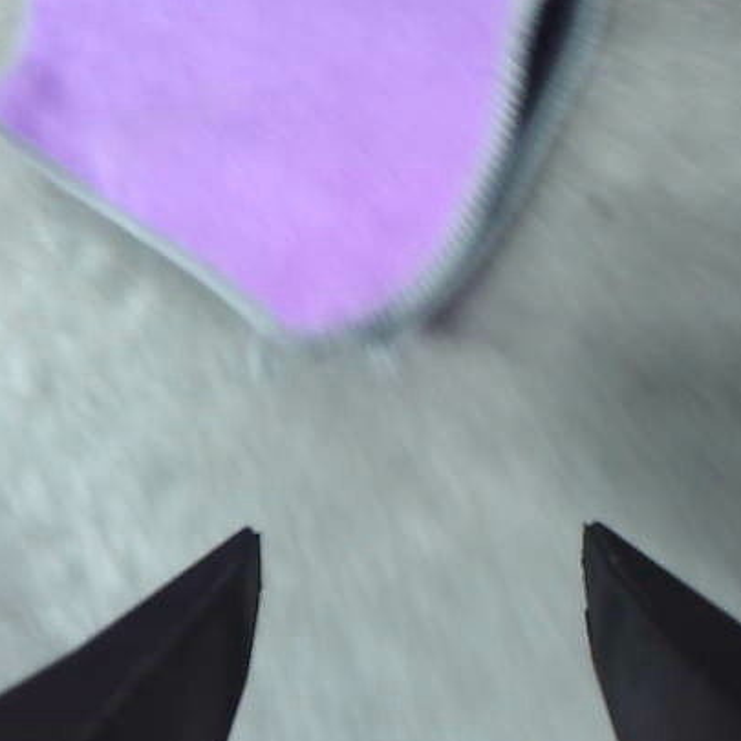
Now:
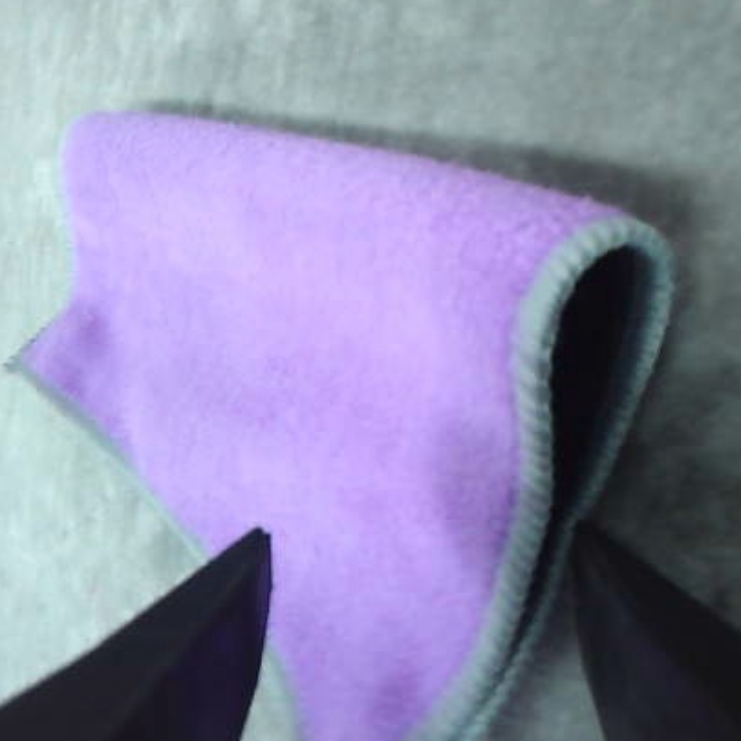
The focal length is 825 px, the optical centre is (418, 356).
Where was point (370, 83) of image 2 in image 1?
out of view
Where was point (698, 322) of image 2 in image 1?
[611, 38]
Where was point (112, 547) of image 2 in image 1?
[46, 286]
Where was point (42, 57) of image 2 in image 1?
out of view
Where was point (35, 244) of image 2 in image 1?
out of view
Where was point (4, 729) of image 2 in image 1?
on the gripper
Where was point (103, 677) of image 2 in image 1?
on the gripper
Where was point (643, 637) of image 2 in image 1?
on the gripper
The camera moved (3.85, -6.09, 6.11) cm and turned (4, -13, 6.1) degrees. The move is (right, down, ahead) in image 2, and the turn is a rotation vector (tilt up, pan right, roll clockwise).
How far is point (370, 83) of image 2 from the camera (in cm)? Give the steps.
In image 1: out of view, so can't triangulate
Depth ≈ 18.9 cm
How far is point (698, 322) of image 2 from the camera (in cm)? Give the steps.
In image 1: (611, 38)
Lens distortion: small
Corrected for the turn = (611, 38) rotated by (-4, 13, -6.1) degrees = (780, 51)
Disparity in y = 51 − 322 = -271 px
Pixels from centre = 51 − 356 = -305 px
Depth = (focal length × move down − pixels from centre × move ahead) ÷ disparity = (825 × (-6.09) − (-305) × 6.11) ÷ (-271) = (-5024.25 − (-1863.55)) ÷ (-271) = -3160.7 ÷ (-271) = 11.7 cm
